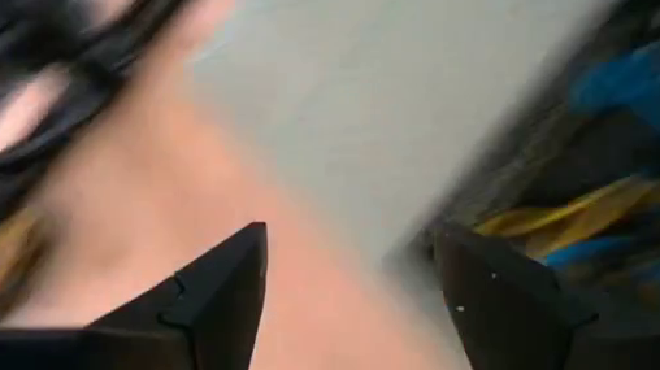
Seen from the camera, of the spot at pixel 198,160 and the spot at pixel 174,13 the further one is the spot at pixel 174,13.
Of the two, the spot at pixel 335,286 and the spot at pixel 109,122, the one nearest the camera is the spot at pixel 335,286.
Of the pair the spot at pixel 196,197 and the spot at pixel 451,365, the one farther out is the spot at pixel 196,197.
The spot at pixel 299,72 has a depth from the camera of 45.5 cm.
